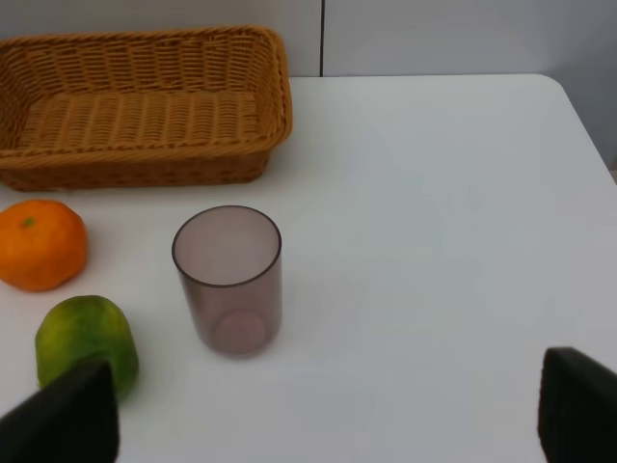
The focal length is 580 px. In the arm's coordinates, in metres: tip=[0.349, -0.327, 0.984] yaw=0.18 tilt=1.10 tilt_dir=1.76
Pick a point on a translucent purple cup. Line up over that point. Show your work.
Translucent purple cup: pixel (226, 251)
Spot straight below the gripper: below the picture
Offset right in the picture ≈ -0.064 m
Offset up in the picture ≈ 0.203 m
Picture right, in the arm's axes = (cos(yaw), sin(yaw)) = (cos(0.18), sin(0.18)) = (0.984, 0.179)
Picture up, in the arm's axes = (-sin(yaw), cos(yaw)) = (-0.179, 0.984)
Move = offset right × picture right + offset up × picture up = -0.064 × (0.984, 0.179) + 0.203 × (-0.179, 0.984) = (-0.099, 0.188) m
New position = tip + move = (0.349, -0.327) + (-0.099, 0.188) = (0.250, -0.139) m
Length of the move = √((-0.099)² + 0.188²) = 0.212 m
Lined up before the move (within 0.02 m)? 0.212 ≥ 0.02, so no
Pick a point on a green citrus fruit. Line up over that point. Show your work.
Green citrus fruit: pixel (84, 328)
Spot straight below the gripper: below the picture
Offset right in the picture ≈ -0.149 m
Offset up in the picture ≈ 0.144 m
Picture right, in the arm's axes = (cos(yaw), sin(yaw)) = (cos(0.18), sin(0.18)) = (0.984, 0.179)
Picture up, in the arm's axes = (-sin(yaw), cos(yaw)) = (-0.179, 0.984)
Move = offset right × picture right + offset up × picture up = -0.149 × (0.984, 0.179) + 0.144 × (-0.179, 0.984) = (-0.172, 0.115) m
New position = tip + move = (0.349, -0.327) + (-0.172, 0.115) = (0.177, -0.212) m
Length of the move = √((-0.172)² + 0.115²) = 0.207 m
Lined up before the move (within 0.02 m)? 0.207 ≥ 0.02, so no
